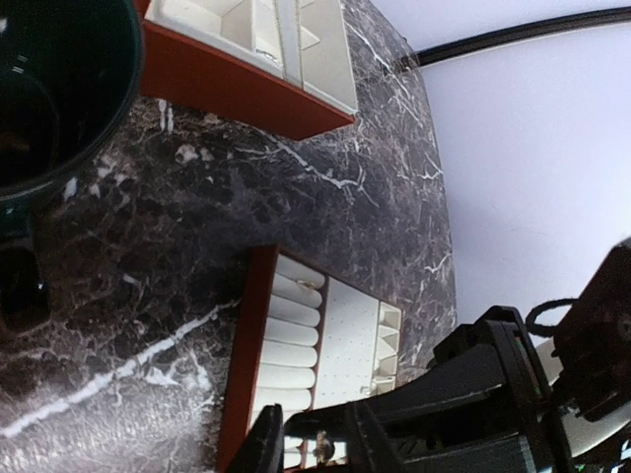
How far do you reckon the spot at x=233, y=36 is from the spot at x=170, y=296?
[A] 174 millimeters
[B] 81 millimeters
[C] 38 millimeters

[A]

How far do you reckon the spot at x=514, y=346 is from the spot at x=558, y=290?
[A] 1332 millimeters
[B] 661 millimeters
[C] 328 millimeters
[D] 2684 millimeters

[B]

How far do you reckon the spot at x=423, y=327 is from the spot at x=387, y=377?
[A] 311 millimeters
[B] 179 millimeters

[B]

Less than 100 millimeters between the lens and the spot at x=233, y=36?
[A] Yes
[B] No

[B]

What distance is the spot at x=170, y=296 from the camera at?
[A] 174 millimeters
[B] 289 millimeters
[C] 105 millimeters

[A]

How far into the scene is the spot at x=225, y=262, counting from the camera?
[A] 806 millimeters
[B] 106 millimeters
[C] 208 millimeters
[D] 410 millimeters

[C]

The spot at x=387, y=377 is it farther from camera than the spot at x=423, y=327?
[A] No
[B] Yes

[A]

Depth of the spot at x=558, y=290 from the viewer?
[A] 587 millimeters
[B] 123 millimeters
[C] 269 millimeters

[A]

